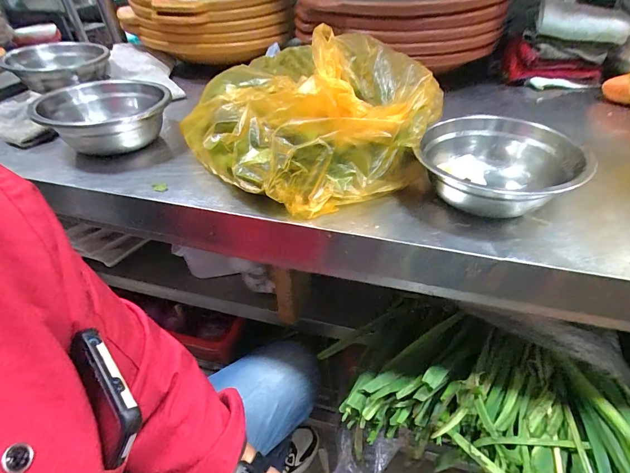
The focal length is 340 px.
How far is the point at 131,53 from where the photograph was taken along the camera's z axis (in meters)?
0.709

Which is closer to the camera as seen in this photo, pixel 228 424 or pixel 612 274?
pixel 612 274

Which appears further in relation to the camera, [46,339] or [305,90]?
[305,90]

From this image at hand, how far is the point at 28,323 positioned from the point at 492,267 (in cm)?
35.4

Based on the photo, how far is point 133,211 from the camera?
41.4 cm

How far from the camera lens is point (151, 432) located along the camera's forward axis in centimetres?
32.9

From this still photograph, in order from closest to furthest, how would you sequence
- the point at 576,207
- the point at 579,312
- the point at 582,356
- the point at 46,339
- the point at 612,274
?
the point at 46,339, the point at 612,274, the point at 579,312, the point at 576,207, the point at 582,356

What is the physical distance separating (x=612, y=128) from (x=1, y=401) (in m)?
0.756

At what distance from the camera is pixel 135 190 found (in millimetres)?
401

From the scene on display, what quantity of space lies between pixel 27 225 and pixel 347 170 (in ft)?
0.863

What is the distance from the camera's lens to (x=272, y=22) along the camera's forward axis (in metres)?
0.625

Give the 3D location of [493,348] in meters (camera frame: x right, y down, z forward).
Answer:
(0.257, 0.161, 0.485)

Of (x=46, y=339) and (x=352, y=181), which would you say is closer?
(x=46, y=339)

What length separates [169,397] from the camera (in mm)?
339

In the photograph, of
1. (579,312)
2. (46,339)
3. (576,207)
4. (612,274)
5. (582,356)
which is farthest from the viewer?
(582,356)

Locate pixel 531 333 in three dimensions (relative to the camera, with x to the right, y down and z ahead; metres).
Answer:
(0.309, 0.139, 0.481)

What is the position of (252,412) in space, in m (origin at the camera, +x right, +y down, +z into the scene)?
(-0.093, 0.260, 0.498)

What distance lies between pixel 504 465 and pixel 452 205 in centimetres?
30.1

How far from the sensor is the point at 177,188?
1.338 ft

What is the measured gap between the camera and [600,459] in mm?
379

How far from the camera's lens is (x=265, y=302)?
2.105ft

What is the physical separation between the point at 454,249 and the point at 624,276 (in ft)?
0.455

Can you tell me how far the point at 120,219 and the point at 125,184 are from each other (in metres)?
0.046
